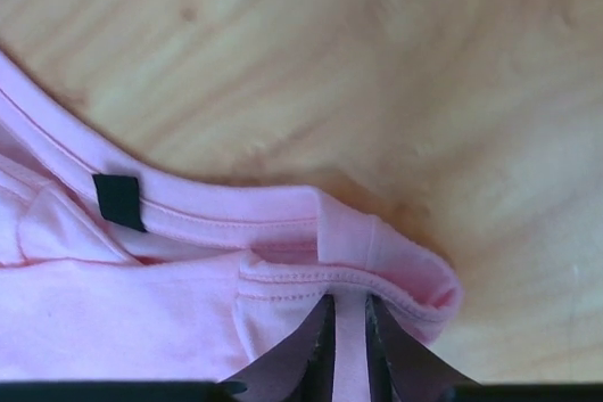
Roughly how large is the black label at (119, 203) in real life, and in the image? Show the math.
Actual size ≈ 1.9 cm
Edges: (114, 174), (123, 226)
Size in pixels = √((123 - 114)² + (226 - 174)²) = 53 px
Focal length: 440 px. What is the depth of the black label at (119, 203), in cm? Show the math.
Depth = focal length · actual size / size in pixels = 440 · 1.9 / 53 = 15.8 cm
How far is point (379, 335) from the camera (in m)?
0.110
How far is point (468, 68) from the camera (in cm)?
12.2
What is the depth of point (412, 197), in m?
0.137
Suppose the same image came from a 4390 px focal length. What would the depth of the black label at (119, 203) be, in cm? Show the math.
Depth = focal length · actual size / size in pixels = 4390 · 1.9 / 53 = 157.4 cm
